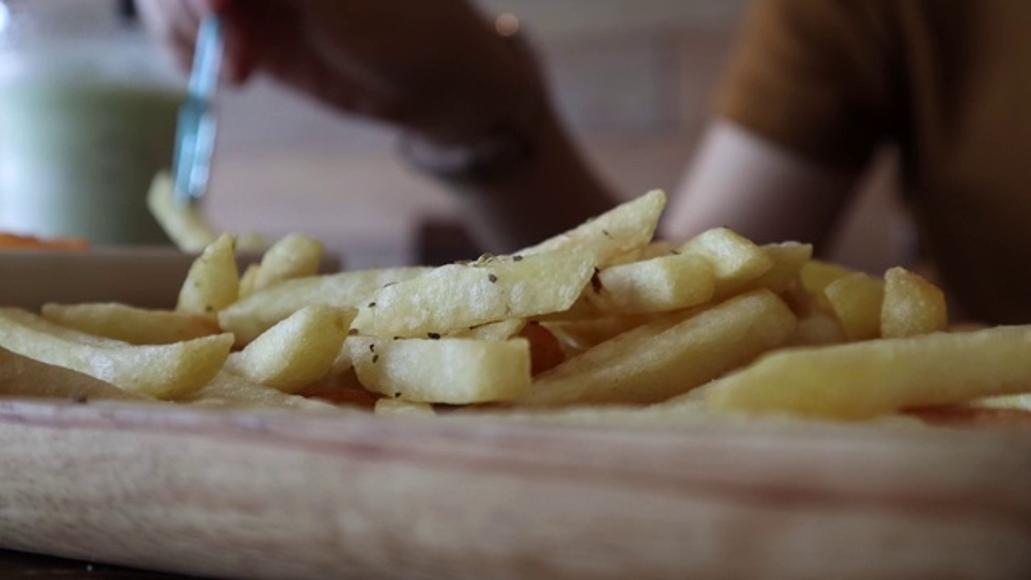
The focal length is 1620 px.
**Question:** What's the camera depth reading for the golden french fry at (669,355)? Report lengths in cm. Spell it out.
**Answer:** thirty-five centimetres

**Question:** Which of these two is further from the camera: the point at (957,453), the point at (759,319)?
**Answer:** the point at (759,319)

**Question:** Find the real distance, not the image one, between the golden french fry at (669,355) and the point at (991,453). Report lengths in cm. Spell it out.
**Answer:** eight centimetres

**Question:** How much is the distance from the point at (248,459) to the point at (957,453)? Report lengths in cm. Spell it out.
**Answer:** thirteen centimetres

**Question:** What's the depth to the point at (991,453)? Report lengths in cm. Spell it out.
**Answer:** twenty-nine centimetres

